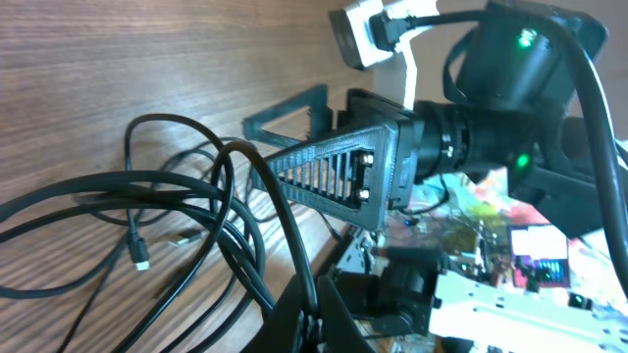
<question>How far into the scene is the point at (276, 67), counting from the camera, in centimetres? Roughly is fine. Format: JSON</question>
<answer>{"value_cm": 42}</answer>
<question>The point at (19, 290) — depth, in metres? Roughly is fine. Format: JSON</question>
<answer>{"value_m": 0.20}</answer>
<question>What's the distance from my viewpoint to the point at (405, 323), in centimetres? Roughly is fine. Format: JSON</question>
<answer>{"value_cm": 36}</answer>
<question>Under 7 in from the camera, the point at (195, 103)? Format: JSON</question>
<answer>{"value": false}</answer>
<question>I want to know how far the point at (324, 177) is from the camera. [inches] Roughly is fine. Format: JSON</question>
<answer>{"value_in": 7}</answer>
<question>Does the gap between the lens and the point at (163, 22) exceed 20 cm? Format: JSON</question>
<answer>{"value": true}</answer>
